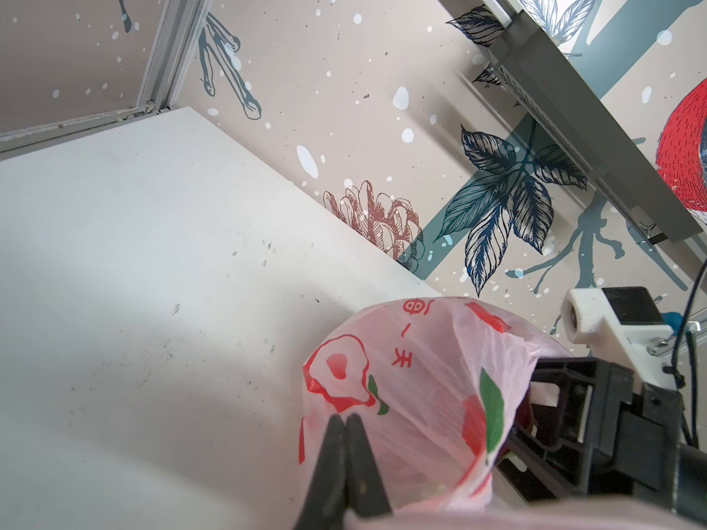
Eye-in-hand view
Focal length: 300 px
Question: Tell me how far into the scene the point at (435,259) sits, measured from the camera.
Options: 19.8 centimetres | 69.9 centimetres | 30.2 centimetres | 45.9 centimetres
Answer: 69.9 centimetres

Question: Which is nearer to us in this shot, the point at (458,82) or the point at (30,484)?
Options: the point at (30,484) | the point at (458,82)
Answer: the point at (30,484)

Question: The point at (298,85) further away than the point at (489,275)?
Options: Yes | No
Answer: No

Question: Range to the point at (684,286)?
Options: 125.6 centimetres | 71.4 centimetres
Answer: 71.4 centimetres

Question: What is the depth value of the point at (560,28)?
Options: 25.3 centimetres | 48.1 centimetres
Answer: 48.1 centimetres

